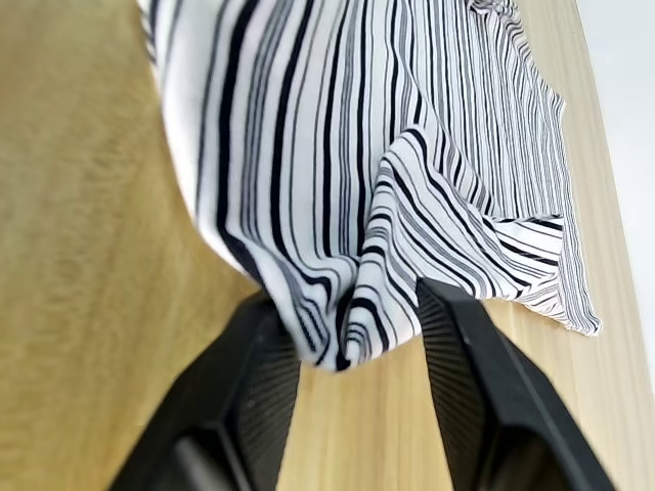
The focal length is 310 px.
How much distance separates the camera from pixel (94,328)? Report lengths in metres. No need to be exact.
0.09 m.
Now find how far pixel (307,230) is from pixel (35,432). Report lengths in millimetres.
97 mm.
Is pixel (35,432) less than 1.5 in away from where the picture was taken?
No.
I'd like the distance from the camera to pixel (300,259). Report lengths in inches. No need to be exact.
5 in.
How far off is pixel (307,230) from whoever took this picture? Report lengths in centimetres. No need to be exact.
12 cm.
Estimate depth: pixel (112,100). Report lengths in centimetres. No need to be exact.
10 cm.
